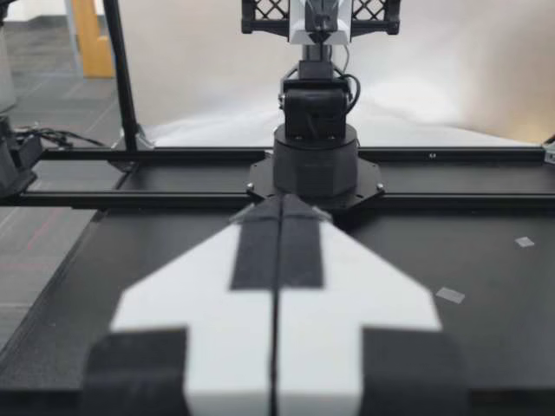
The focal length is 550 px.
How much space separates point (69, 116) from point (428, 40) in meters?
2.880

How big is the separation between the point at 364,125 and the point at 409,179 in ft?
0.714

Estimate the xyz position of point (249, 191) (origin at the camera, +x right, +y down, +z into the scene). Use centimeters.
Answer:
(-3.8, -3.5, 81.7)

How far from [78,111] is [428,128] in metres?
2.919

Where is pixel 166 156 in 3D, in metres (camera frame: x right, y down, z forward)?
(-0.196, -0.107, 0.994)

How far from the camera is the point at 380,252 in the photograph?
70.0 cm

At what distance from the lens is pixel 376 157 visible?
3.037ft

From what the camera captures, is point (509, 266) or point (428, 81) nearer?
point (509, 266)

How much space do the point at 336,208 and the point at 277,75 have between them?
36.2 centimetres

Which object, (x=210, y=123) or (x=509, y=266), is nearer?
(x=509, y=266)

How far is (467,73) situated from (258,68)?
0.374m

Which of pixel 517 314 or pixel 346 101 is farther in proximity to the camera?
pixel 346 101

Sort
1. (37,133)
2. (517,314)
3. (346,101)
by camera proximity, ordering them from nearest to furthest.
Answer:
1. (517,314)
2. (346,101)
3. (37,133)

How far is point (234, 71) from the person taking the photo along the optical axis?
0.997 meters

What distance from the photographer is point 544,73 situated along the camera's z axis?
0.978 meters

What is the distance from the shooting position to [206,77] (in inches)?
39.54

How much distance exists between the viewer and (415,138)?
1.008 m

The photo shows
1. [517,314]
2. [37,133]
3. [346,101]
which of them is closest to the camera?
[517,314]

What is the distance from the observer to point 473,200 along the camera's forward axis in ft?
2.528

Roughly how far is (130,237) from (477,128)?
66.9 cm

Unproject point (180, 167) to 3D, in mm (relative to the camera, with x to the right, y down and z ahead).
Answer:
(-165, -85, 970)

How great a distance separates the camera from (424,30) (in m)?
0.958

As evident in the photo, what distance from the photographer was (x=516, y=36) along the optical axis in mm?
952
